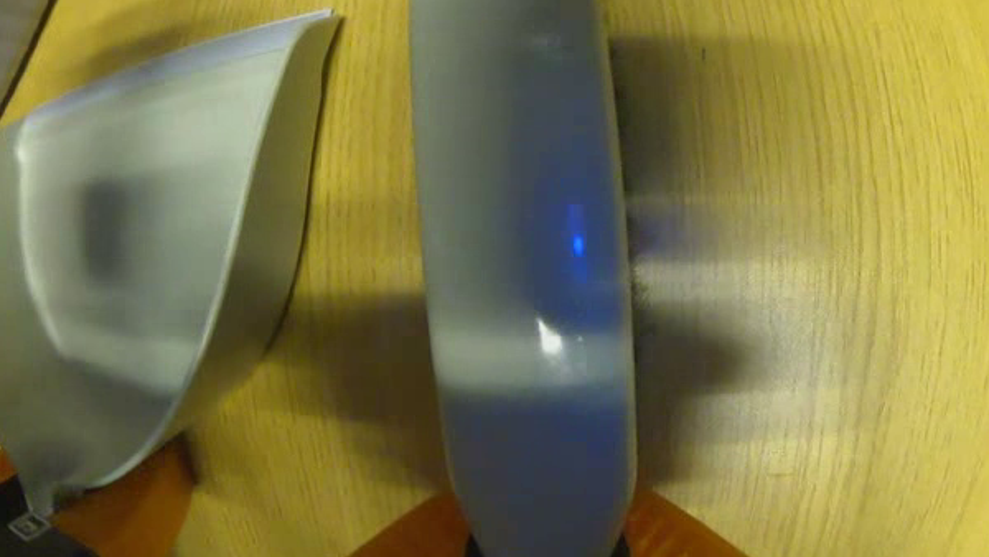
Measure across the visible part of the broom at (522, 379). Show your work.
Physical size ≈ 3.2 cm
Edges: (438, 386), (635, 371)
Size in the image = √((635 - 438)² + (386 - 371)²) = 198 px
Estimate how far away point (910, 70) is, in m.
0.095
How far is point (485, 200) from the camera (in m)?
0.078
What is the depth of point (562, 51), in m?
0.073
